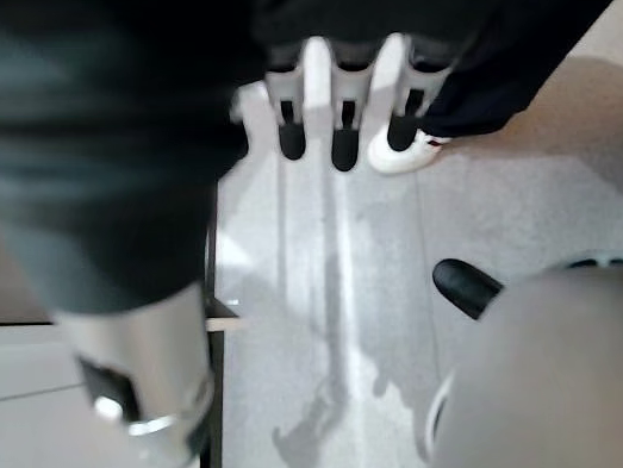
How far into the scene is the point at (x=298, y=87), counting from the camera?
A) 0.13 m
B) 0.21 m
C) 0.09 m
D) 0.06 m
A) 0.13 m
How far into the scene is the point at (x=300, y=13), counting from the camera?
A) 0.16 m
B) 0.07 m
B) 0.07 m
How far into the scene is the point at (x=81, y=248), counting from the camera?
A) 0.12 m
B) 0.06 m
B) 0.06 m
